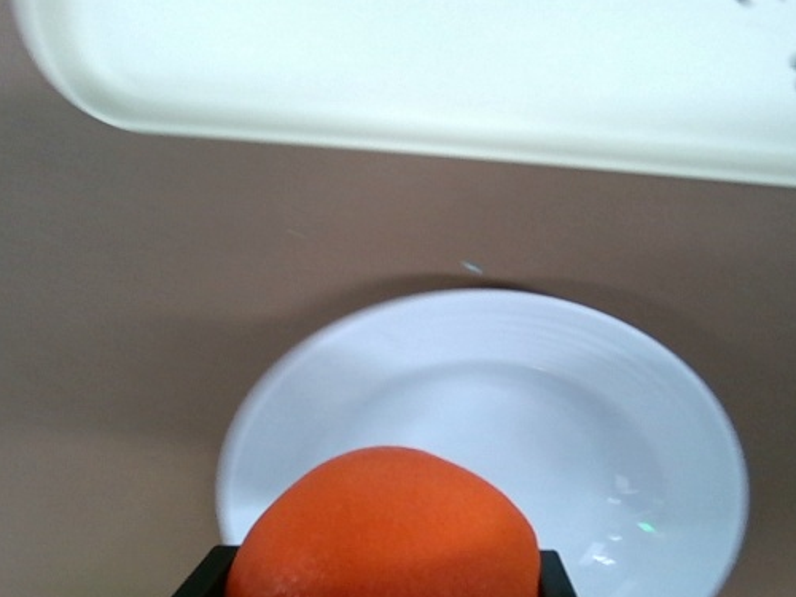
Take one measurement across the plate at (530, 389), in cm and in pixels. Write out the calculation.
Physical size ≈ 20.4 cm
Edge pixels: (255, 387), (746, 505)
Size in pixels = sqrt((746 - 255)^2 + (505 - 387)^2) = 505 px
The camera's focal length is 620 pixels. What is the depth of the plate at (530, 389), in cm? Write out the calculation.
Distance from the camera = focal length * physical size / size in pixels = 620 * 20.4 / 505 = 25.0 cm
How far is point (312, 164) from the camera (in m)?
0.230
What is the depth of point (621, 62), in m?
0.206
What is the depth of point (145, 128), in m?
0.220
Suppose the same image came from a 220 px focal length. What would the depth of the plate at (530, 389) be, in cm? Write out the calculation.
Distance from the camera = focal length * physical size / size in pixels = 220 * 20.4 / 505 = 8.9 cm
